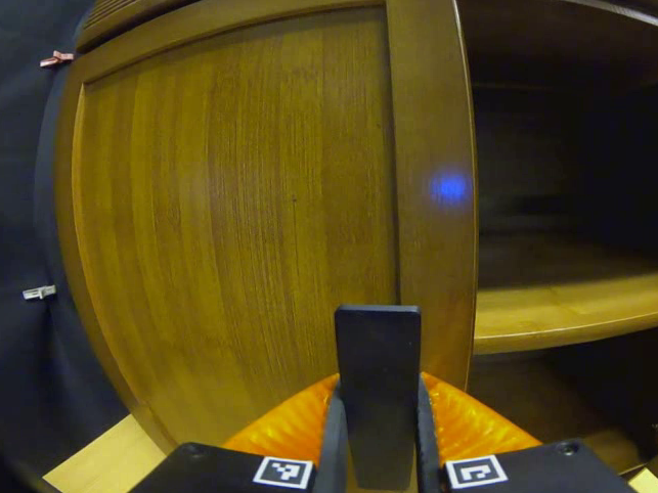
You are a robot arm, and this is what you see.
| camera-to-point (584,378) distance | 37.6 cm. |
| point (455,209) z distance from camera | 13.0 cm. |
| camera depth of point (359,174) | 13.7 cm. |
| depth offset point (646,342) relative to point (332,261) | 9.7 cm. |
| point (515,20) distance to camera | 14.8 cm. |
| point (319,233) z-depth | 14.7 cm. |
